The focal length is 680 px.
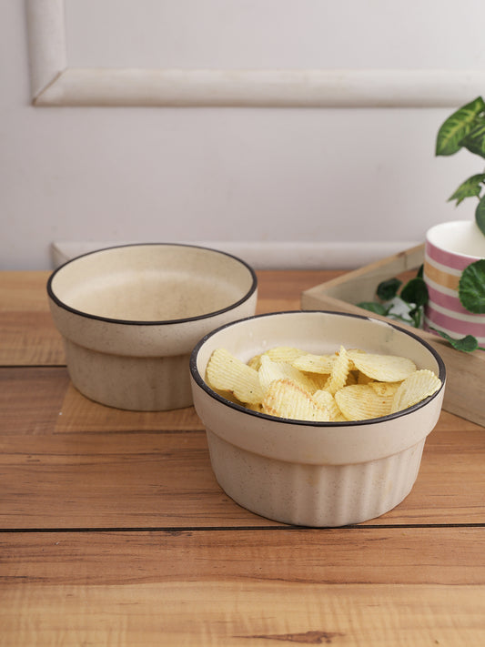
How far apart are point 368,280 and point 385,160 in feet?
0.84

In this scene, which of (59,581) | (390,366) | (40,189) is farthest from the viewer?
(40,189)

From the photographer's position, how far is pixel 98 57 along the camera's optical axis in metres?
0.93

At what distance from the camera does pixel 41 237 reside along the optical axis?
104 centimetres

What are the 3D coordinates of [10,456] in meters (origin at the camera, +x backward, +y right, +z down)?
(-0.58, -0.20, 0.11)

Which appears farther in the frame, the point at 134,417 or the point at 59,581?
the point at 134,417

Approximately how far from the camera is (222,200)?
1021mm

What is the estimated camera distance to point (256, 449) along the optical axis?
1.52ft

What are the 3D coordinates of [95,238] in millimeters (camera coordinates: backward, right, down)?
(-1037, -222, -128)

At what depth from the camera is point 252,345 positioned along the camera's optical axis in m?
0.60

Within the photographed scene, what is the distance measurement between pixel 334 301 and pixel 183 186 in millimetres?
372

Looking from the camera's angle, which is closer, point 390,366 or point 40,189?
point 390,366

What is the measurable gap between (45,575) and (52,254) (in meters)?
0.68

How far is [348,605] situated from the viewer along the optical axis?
0.43 metres

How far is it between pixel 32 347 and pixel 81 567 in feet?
1.23

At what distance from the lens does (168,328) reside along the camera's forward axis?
0.59 metres

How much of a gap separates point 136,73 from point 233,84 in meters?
0.13

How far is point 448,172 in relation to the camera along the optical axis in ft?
3.34

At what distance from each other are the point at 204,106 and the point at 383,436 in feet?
2.14

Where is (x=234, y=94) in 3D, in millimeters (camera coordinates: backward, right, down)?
(-948, -11, -318)

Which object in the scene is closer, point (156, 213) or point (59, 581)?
point (59, 581)

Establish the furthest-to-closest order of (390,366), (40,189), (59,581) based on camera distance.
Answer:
(40,189)
(390,366)
(59,581)

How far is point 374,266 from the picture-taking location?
86cm
